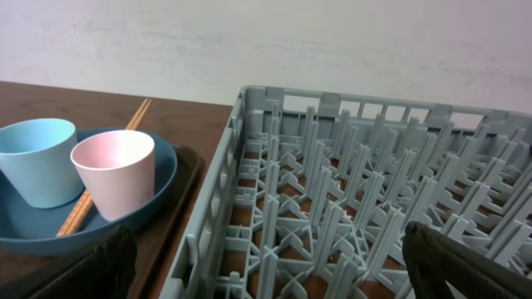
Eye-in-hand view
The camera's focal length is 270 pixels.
Query: Which is at less depth: the brown serving tray or the light blue cup @ [37, 140]?
Result: the brown serving tray
Query: How wide do my fingers need to spread to hold the pink cup @ [113, 157], in inches?
Result: 2.8 in
Query: Please estimate how far the light blue cup @ [37, 140] lies from the pink cup @ [113, 157]. Answer in inches.
Result: 3.5 in
